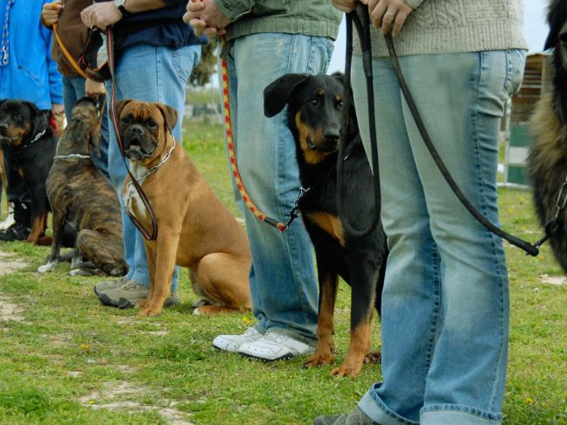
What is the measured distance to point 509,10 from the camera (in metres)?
2.66

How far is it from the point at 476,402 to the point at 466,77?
3.38 ft

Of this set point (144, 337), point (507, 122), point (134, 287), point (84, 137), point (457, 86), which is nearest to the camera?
point (457, 86)

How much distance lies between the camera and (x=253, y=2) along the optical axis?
394 centimetres

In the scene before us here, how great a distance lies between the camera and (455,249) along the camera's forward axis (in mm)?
2730

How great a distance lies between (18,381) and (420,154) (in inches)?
78.5

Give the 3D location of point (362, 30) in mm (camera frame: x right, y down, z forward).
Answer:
(260, -599, 2803)

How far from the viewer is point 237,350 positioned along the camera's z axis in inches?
169

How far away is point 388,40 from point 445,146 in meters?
0.39

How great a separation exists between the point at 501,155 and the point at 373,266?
1959 centimetres

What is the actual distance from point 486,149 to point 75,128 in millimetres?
5488

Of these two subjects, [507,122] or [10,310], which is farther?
[507,122]

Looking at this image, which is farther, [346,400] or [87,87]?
[87,87]

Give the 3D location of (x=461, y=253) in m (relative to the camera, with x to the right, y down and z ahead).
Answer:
(0.57, 0.13, 2.72)

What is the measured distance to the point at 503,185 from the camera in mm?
14352

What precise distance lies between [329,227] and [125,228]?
2.55m

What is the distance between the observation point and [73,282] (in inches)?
258

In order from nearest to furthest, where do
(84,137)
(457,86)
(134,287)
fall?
(457,86)
(134,287)
(84,137)

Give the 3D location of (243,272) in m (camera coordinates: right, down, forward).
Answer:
(-0.27, 0.40, 5.72)

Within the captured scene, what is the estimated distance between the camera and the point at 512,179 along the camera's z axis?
47.4 feet

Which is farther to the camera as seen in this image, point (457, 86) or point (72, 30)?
point (72, 30)

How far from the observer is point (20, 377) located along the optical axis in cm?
369

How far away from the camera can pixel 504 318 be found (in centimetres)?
275
